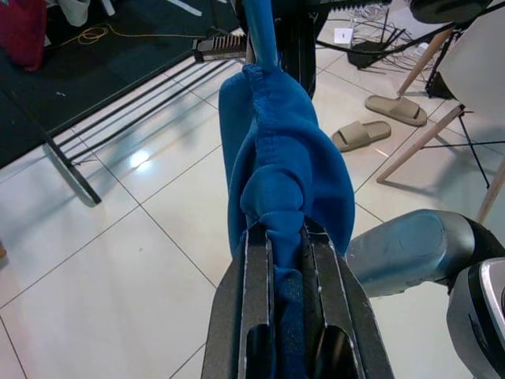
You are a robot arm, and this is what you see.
As seen in the frame, should the slipper be carried up or down to reach the cloth at pixel (x=286, y=171)?
Answer:
down
Is the cloth at pixel (x=286, y=171) positioned nearer to the camera than the slipper, or farther away from it? Answer with closer or farther.
Answer:
closer
From the camera's view, to reach the slipper, which way must the cloth at pixel (x=286, y=171) travel horizontally?
Answer:
right
